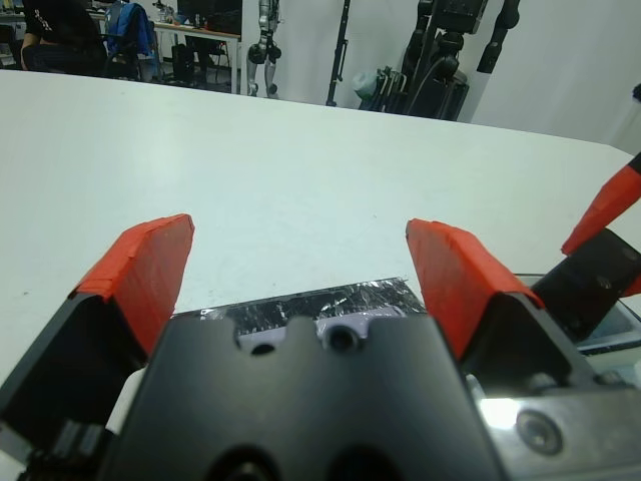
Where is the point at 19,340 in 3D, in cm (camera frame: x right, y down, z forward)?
(-12.0, 3.7, 12.5)

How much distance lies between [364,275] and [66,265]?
0.554 feet

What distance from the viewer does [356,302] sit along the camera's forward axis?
13.4 cm

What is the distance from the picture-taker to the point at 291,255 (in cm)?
19.1

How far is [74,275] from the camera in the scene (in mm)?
160

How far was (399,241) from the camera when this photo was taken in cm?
22.0

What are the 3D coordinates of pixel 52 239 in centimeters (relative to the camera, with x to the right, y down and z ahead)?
(-15.1, -0.8, 18.1)

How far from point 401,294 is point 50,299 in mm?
169

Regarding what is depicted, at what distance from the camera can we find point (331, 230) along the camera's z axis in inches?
8.64

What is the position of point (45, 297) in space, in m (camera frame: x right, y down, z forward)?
(-0.126, 0.021, 0.146)

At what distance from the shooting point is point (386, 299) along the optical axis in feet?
0.452

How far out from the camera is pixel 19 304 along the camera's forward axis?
5.52 inches

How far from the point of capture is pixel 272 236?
0.205 m

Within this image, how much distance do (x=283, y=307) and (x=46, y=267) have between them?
5.37 inches

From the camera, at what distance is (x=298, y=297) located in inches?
5.20
